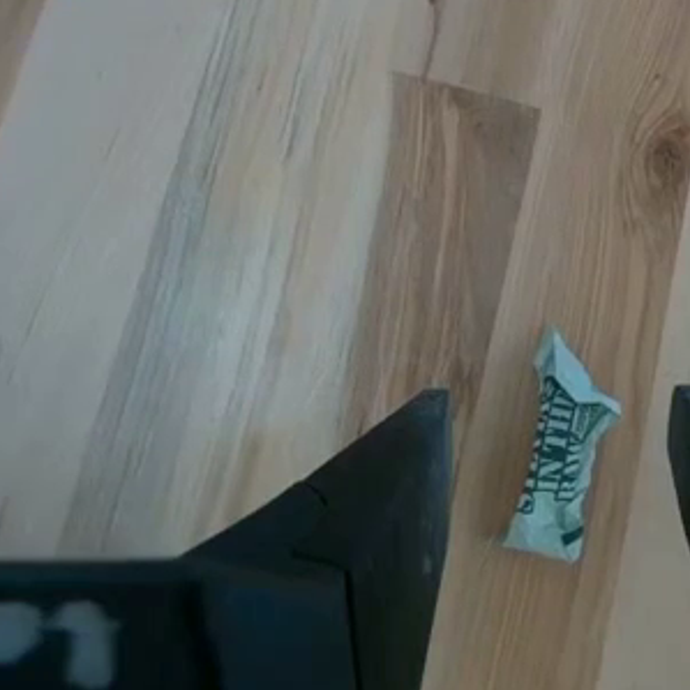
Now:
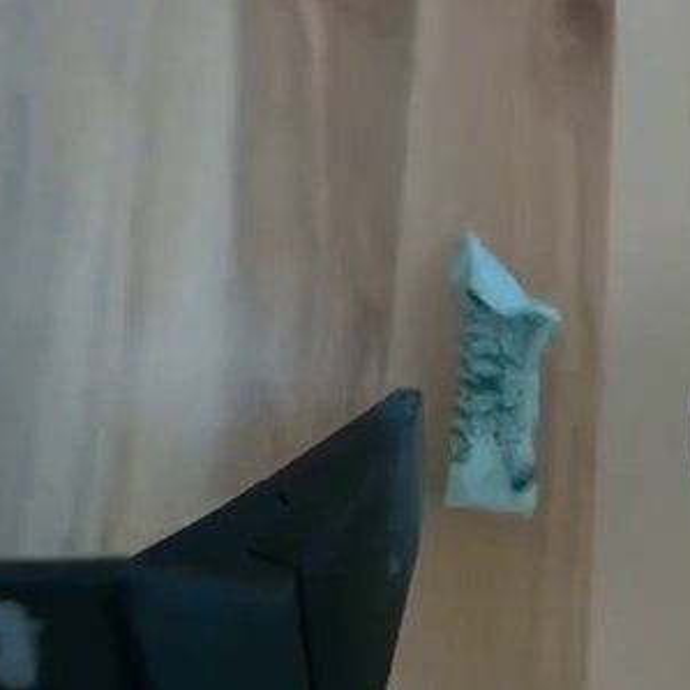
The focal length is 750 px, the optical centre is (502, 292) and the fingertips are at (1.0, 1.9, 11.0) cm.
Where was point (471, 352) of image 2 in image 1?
[545, 426]
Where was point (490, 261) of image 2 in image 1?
[568, 355]
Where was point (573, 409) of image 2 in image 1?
[617, 486]
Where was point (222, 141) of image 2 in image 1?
[365, 223]
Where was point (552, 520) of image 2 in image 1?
[586, 571]
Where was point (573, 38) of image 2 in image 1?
[657, 179]
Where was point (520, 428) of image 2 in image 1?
[574, 492]
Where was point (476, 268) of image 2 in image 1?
[557, 359]
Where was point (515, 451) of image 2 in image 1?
[567, 509]
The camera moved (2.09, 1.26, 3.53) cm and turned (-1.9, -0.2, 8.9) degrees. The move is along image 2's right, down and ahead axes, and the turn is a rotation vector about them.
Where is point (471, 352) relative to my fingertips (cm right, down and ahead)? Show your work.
In image 1: (545, 426)
Lens distortion: small
With the camera's turn undone = (545, 426) rotated by (1.9, 0.2, -8.9) degrees = (566, 392)
Parallax in x = 566 − 471 = 95 px
Pixels from centre = 566 − 502 = 64 px
Depth = (focal length × move right − pixels from centre × move ahead) ÷ parallax = (750 × 2.09 − 64 × 3.53) ÷ 95 = (1567.5 − 225.92) ÷ 95 = 1341.58 ÷ 95 = 14.1 cm
Right of the camera = (x − centre x) × depth ÷ focal length = (471 − 502) × 14.1 ÷ 750 = -0.6 cm
Down from the camera = (y − centre y) × depth ÷ focal length = (352 − 292) × 14.1 ÷ 750 = 1.1 cm
From the fingertips = (right, down, depth) − fingertips = (-0.6, 1.1, 14.1) − (1.0, 1.9, 11.0) = (-1.6, -0.8, 3.1) cm
Between the fingers? no
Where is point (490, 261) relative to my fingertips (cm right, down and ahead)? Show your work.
In image 1: (568, 355)
Lens distortion: small
With the camera's turn undone = (568, 355) rotated by (1.9, 0.2, -8.9) degrees = (578, 319)
Parallax in x = 578 − 490 = 88 px
Pixels from centre = 578 − 502 = 76 px
Depth = (focal length × move right − pixels from centre × move ahead) ÷ parallax = (750 × 2.09 − 76 × 3.53) ÷ 88 = (1567.5 − 268.28) ÷ 88 = 1299.22 ÷ 88 = 14.8 cm
Right of the camera = (x − centre x) × depth ÷ focal length = (490 − 502) × 14.8 ÷ 750 = -0.2 cm
Down from the camera = (y − centre y) × depth ÷ focal length = (261 − 292) × 14.8 ÷ 750 = -0.6 cm
From the fingertips = (right, down, depth) − fingertips = (-0.2, -0.6, 14.8) − (1.0, 1.9, 11.0) = (-1.2, -2.5, 3.8) cm
Between the fingers? no
